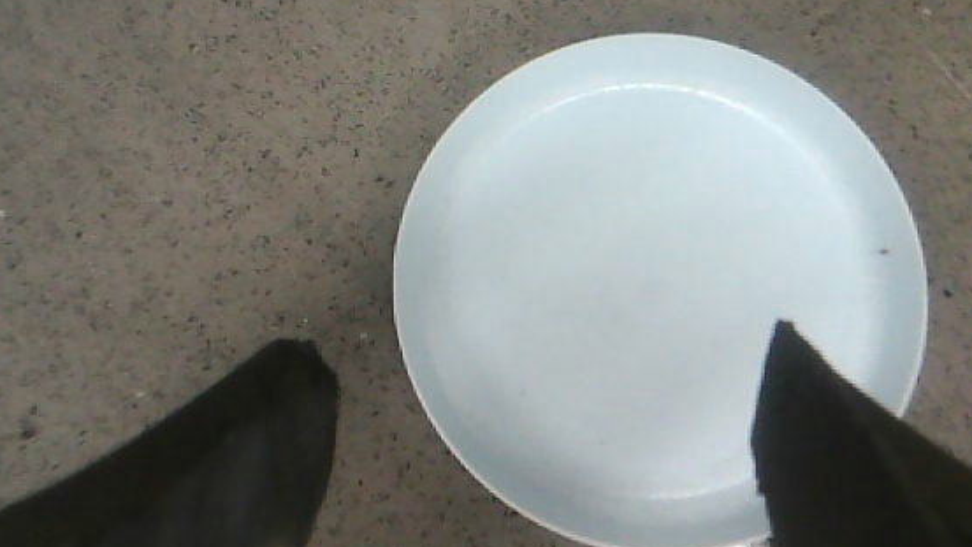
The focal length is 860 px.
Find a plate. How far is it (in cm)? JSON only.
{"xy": [649, 196], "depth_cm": 32.3}
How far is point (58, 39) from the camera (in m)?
0.339
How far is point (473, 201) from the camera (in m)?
0.316
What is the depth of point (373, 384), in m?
0.305
